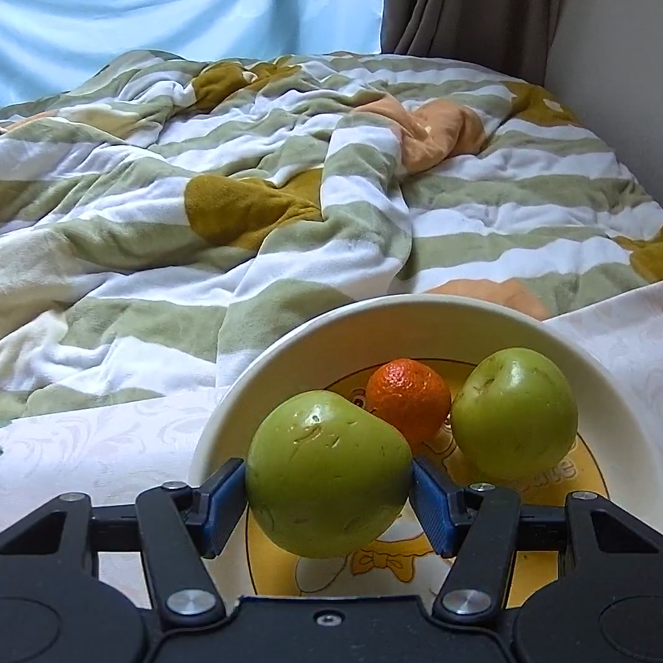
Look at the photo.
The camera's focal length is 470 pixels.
(1) Depth of the green apple @ (327,471) from the viewer in cm? No need to be exact.
Solution: 12cm
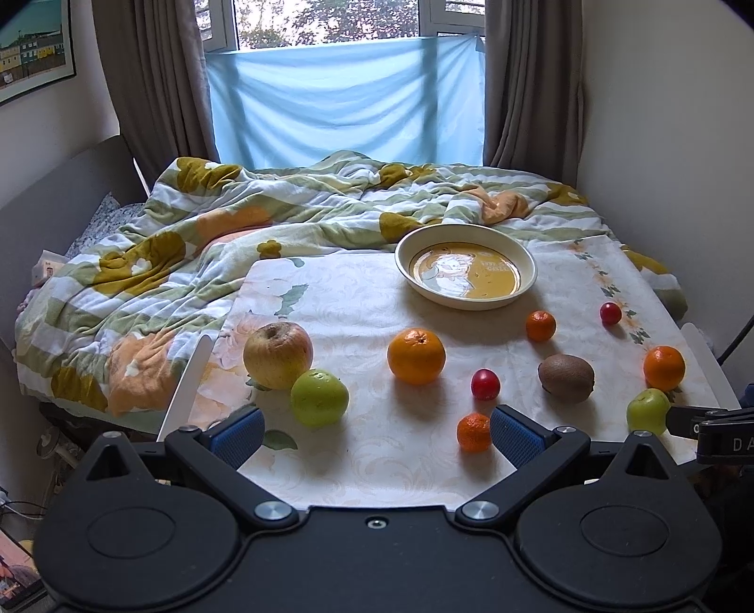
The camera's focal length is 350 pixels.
(2) Depth of the small red fruit @ (485,384) from the viewer in cm? No need to be exact.
Solution: 32cm
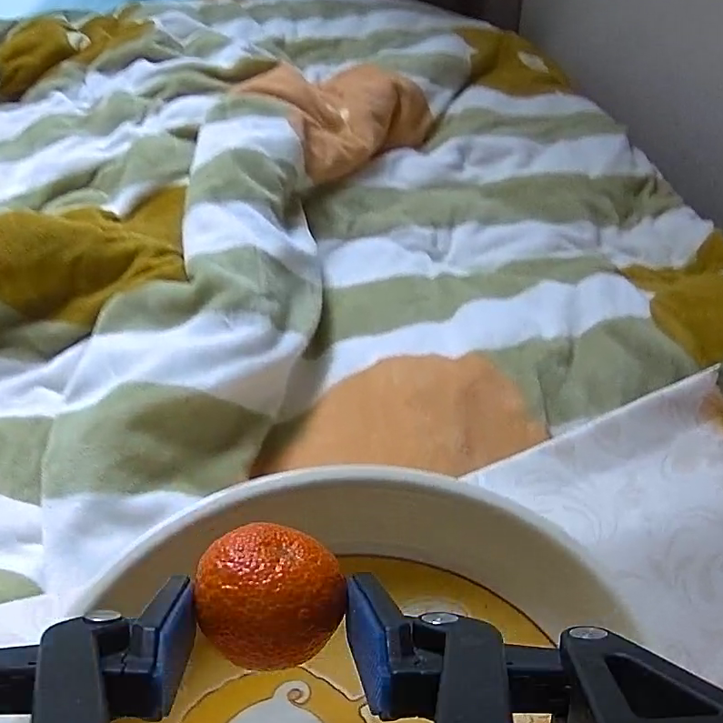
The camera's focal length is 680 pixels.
(3) Depth of the bowl from the viewer in cm? No need to be exact.
Solution: 20cm
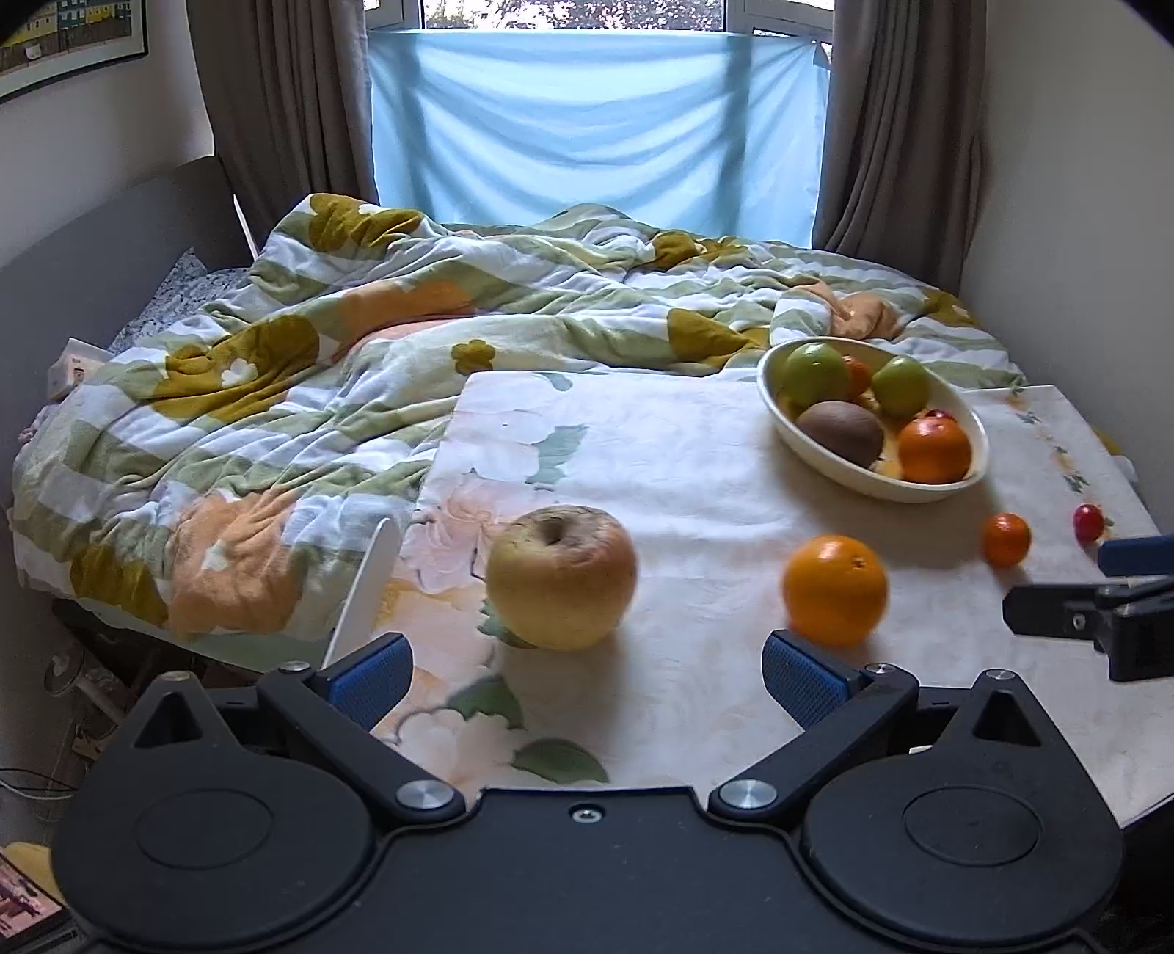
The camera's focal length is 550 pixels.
(4) Depth of the kiwi from the viewer in cm? No need to be exact.
Solution: 32cm
